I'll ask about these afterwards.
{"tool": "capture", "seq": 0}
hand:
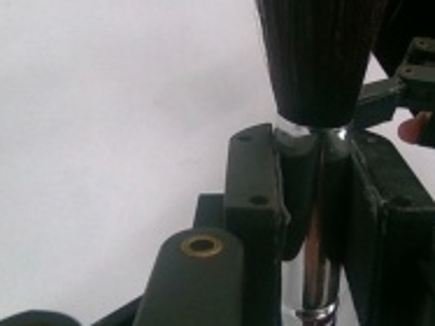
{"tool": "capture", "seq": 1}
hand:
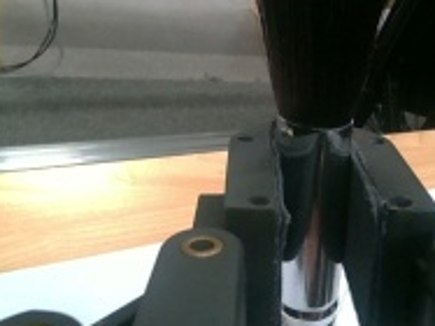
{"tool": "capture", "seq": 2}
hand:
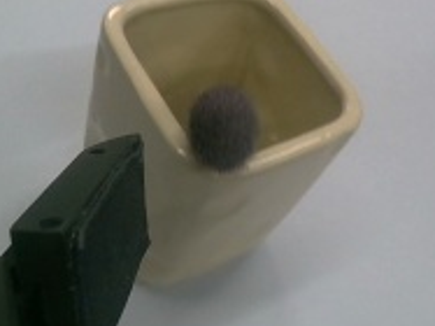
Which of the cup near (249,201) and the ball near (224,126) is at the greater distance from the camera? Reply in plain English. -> That's the cup.
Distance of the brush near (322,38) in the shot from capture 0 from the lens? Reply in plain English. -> Around 8.7 centimetres.
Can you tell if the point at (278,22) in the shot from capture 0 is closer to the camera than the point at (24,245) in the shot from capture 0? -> Yes.
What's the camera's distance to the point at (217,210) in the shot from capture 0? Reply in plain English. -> Roughly 9.1 centimetres.
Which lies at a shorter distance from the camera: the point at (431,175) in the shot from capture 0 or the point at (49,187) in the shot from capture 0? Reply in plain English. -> That's the point at (49,187) in the shot from capture 0.
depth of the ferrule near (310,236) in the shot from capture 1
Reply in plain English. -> I'd estimate 9.6 centimetres.
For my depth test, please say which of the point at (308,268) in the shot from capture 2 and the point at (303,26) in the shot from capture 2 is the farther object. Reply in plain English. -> The point at (308,268) in the shot from capture 2, it's more distant.
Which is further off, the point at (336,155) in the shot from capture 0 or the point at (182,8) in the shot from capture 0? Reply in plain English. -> The farther one is the point at (182,8) in the shot from capture 0.
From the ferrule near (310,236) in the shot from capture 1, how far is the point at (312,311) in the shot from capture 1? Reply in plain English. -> Best guess: 1.7 centimetres.
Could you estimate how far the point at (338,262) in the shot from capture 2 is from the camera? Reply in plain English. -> Roughly 28.0 centimetres from the viewpoint.
